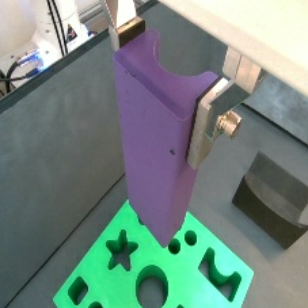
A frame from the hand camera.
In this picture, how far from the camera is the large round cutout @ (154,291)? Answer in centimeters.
37.1 centimeters
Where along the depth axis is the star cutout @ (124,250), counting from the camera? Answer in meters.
0.407 meters
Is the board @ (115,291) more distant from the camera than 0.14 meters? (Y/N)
Y
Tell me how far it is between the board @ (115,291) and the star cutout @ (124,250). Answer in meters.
0.082 meters
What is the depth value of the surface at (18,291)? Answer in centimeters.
36.4 centimeters
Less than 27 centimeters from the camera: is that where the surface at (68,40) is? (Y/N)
N
